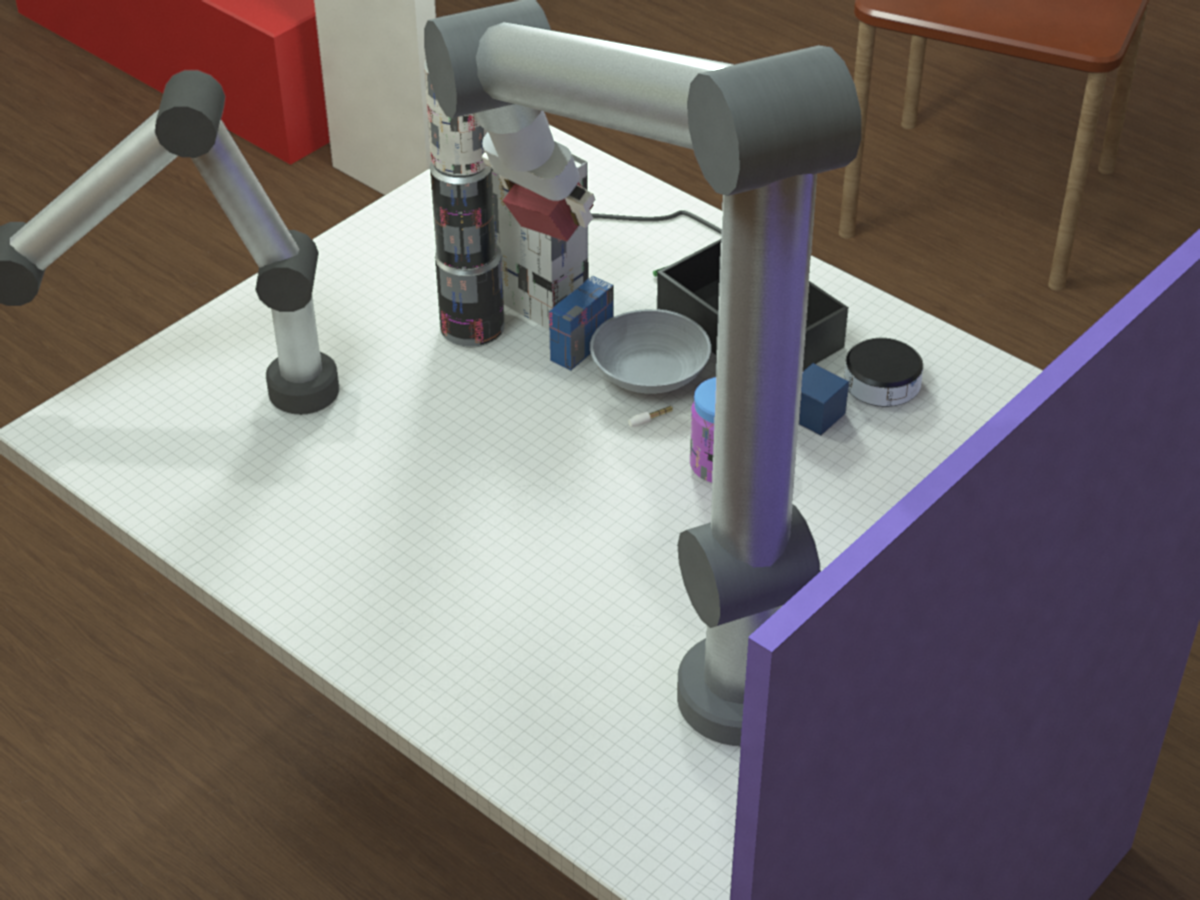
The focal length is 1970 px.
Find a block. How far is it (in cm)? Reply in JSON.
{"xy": [822, 399], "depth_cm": 209.3}
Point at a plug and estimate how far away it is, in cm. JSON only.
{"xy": [648, 416], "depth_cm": 213.0}
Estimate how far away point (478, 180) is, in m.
2.08
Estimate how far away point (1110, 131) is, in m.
3.60
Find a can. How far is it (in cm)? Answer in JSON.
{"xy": [883, 372], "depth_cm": 214.4}
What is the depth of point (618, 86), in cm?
154.0
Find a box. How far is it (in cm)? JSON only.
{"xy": [579, 321], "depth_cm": 216.9}
